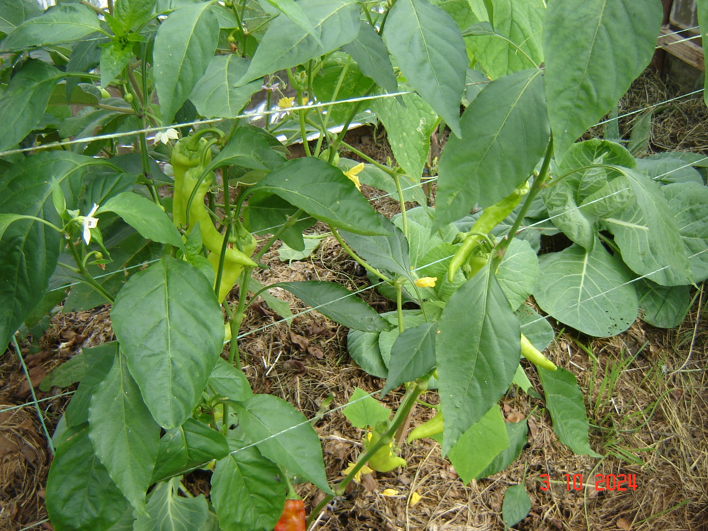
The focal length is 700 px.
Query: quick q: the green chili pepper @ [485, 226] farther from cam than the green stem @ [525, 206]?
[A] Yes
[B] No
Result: A
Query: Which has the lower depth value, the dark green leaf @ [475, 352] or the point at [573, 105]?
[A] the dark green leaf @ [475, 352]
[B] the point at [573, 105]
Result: B
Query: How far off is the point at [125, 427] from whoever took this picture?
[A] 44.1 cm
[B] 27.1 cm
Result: A
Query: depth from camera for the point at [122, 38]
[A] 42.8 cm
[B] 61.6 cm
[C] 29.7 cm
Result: A
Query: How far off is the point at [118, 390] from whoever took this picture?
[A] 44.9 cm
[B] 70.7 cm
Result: A
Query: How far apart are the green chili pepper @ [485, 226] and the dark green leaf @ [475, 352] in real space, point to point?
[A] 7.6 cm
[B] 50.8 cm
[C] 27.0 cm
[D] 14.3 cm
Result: D
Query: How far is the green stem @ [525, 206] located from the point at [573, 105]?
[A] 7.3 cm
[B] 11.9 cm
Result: B
